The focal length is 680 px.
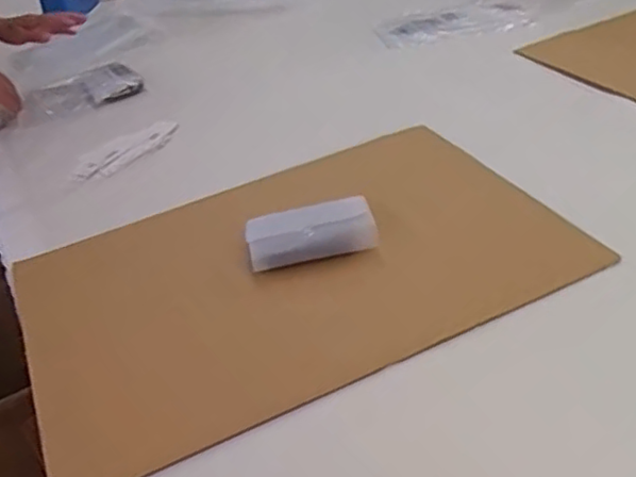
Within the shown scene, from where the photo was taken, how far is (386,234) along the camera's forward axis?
0.727m

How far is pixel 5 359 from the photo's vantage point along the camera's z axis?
103.9 cm

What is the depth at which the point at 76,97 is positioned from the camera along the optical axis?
3.635 ft

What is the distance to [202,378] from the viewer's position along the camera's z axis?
0.710 meters

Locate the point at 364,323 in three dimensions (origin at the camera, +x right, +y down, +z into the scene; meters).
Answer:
(0.047, 0.086, 0.696)

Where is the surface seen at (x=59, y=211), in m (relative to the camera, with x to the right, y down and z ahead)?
(-0.351, -0.037, 0.924)

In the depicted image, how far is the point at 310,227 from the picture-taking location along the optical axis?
73.3 centimetres

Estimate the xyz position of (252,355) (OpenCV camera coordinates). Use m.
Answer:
(-0.068, 0.121, 0.707)

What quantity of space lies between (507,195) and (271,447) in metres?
0.348

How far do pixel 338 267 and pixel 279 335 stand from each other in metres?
0.095

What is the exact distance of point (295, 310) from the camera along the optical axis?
0.712 m

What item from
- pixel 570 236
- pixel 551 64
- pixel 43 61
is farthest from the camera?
pixel 43 61

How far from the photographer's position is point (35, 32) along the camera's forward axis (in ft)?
3.661

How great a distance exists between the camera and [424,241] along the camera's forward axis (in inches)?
27.86

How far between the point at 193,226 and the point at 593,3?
2.915ft

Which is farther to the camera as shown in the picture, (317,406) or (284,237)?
(284,237)

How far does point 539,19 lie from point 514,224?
0.681 meters

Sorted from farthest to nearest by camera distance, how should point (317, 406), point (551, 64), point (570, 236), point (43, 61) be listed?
1. point (43, 61)
2. point (551, 64)
3. point (570, 236)
4. point (317, 406)

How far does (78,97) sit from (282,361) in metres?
0.646

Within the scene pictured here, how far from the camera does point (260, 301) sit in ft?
2.358

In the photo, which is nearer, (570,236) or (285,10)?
(570,236)

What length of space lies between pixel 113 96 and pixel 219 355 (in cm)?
58.6

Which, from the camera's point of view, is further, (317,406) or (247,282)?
(247,282)
